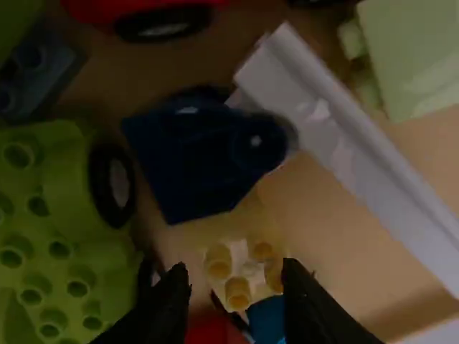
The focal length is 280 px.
> Give the distance from the end effector fingertips to the yellow block at (251, 271).
8 mm
